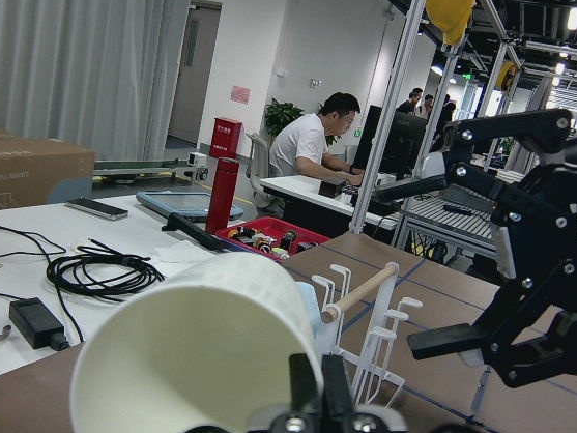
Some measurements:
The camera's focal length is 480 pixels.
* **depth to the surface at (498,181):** 0.251 meters.
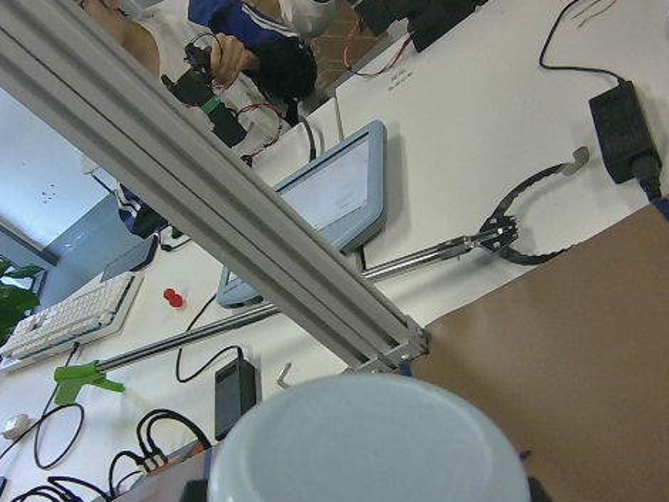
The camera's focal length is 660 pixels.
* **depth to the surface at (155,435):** 0.864 meters.
